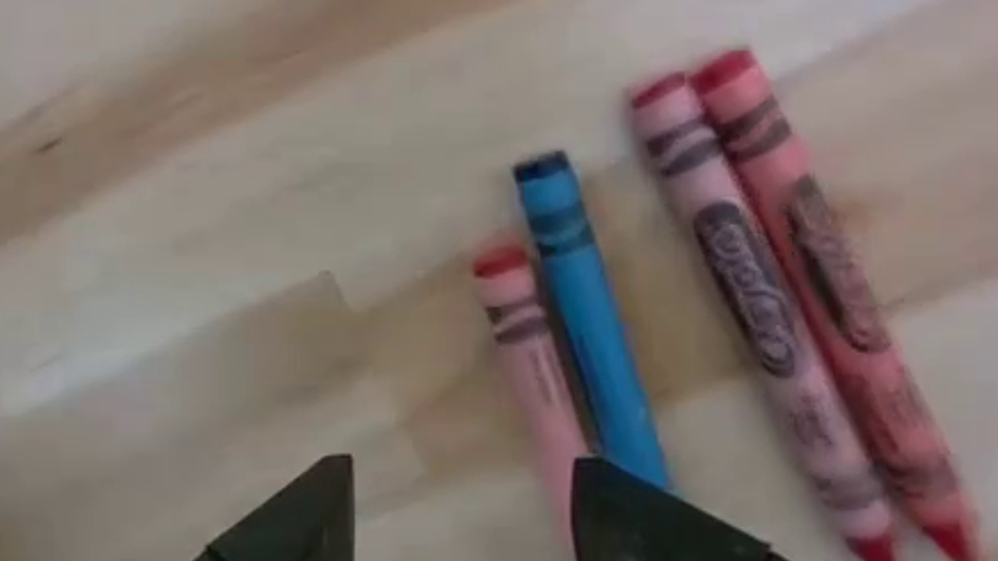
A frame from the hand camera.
### If you walked around to the far side and faced the camera, would the blue crayon at pixel (545, 179) be on your right or left relative to the pink crayon at pixel (703, 193)?
right

### Turn this picture upside down. Is the blue crayon at pixel (545, 179) then on the right or left of the pink crayon at pixel (703, 193)?
right

